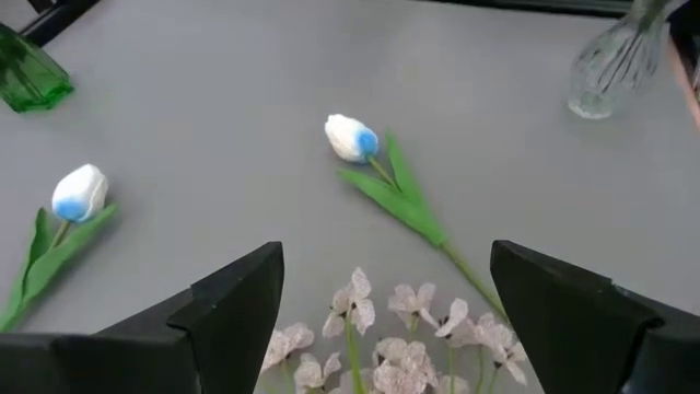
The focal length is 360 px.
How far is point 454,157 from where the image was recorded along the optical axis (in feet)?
1.00

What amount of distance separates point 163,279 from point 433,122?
258 millimetres

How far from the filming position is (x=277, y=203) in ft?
0.94

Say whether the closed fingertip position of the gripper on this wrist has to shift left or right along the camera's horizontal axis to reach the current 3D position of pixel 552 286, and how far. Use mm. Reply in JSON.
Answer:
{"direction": "right", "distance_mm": 34}

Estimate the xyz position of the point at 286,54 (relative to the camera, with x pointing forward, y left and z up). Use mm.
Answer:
(398, 75, 164)

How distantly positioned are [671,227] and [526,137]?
12.3 cm

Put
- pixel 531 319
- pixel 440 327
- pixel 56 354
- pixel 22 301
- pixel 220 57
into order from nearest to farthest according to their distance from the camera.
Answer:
pixel 56 354, pixel 531 319, pixel 440 327, pixel 22 301, pixel 220 57

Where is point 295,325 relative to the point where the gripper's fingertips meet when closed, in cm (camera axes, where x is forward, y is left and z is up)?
(11.6, 4.6, -6.1)

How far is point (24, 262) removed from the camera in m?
0.25

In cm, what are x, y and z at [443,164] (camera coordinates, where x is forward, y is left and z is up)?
(30.0, -7.7, 3.0)

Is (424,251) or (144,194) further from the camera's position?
(144,194)

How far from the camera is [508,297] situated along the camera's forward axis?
0.316 feet

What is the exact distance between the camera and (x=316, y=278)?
0.25 m

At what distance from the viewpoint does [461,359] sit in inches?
8.45

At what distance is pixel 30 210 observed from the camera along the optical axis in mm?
295

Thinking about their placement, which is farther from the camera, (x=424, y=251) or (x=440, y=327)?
(x=424, y=251)

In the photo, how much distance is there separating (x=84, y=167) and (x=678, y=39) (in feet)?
1.95

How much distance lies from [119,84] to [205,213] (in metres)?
0.22

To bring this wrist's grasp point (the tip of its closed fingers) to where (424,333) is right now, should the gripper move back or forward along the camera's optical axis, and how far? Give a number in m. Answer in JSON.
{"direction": "forward", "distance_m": 0.114}

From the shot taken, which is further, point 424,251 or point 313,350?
point 424,251

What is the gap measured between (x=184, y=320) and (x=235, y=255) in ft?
0.68

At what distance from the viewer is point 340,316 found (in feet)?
0.70

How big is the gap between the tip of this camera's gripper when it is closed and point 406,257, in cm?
14.9

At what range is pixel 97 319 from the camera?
0.788ft

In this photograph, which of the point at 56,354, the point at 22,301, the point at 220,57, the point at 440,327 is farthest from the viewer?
the point at 220,57

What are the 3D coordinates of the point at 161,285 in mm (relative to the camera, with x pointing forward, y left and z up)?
(252, 137, -61)

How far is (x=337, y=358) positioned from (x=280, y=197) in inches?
5.27
